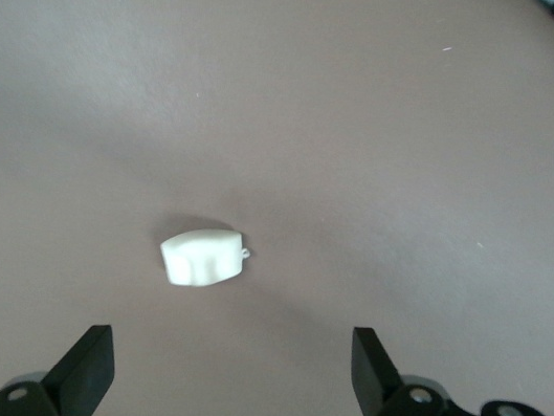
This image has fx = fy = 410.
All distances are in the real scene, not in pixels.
Kindly provide the distance between the point at column 228, row 212 and the point at column 217, row 59.
Approx. 11.6 centimetres
quick q: the point at column 443, row 8 under 20 centimetres from the cam?
No
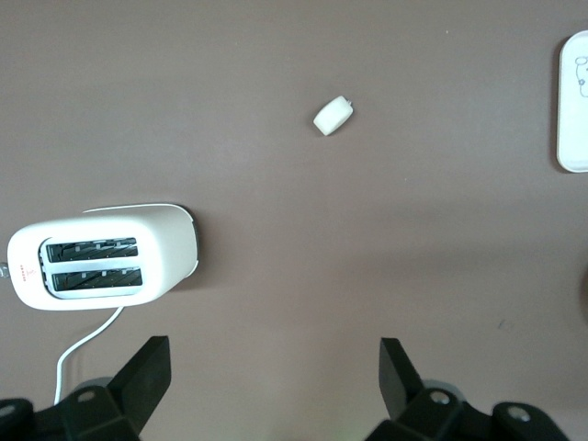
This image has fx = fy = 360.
Kindly provide the distance between the point at column 355, row 221 and the point at column 40, row 382.
Approx. 67.9 centimetres
quick q: the point at column 355, row 221 under 100 centimetres from the cam?
Yes
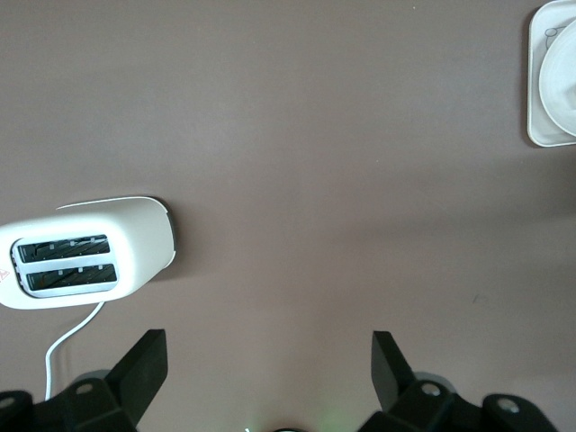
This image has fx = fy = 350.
Kindly provide the distance between the point at column 66, row 259 and the point at column 428, row 220.
Approx. 57.9 centimetres
quick q: the point at column 66, row 259 under 40 centimetres from the cam?
No
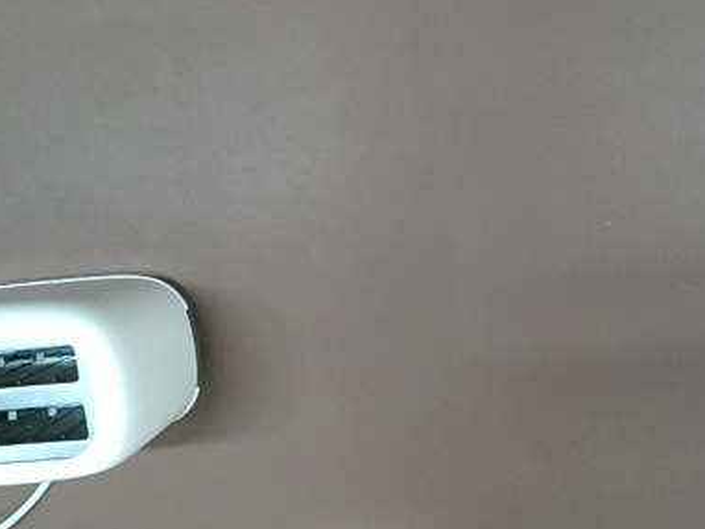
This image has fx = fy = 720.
Kindly provide the distance between the point at column 334, row 321 and the point at column 294, row 345.
Approx. 4.3 centimetres
quick q: the point at column 294, row 345 under 100 centimetres from the cam?
Yes
